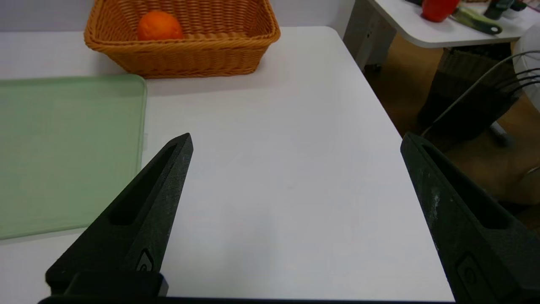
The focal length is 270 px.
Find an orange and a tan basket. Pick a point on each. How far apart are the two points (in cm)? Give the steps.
Orange: pixel (158, 28), depth ~ 43.1 cm
Tan basket: pixel (229, 26), depth ~ 55.9 cm
Gap across the image ~ 11.1 cm
Depth gap = 55.9 - 43.1 = 12.8 cm
Straight-line distance = sqrt(gap across the image**2 + depth gap**2) = sqrt(11.1**2 + 12.8**2) = 16.9 cm
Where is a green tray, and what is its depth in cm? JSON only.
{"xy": [72, 118], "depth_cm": 40.1}
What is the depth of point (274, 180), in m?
0.371
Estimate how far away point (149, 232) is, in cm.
7.7
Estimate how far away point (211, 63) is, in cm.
46.0
